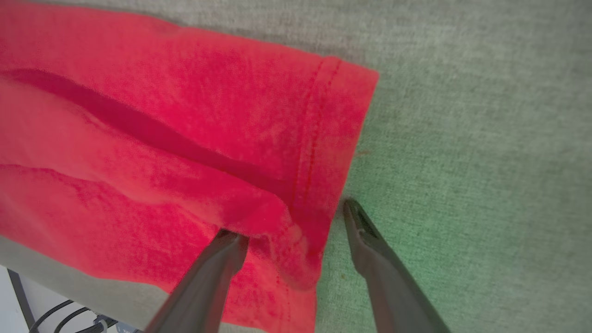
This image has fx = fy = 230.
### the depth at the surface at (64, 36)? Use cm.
About 9.5 centimeters.

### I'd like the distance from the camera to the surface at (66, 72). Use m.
About 0.101 meters.

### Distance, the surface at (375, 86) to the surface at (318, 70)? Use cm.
About 2.0 centimeters.

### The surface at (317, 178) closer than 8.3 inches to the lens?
Yes.

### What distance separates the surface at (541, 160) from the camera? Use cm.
About 7.3 centimeters.

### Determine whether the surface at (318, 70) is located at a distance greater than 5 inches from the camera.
No.

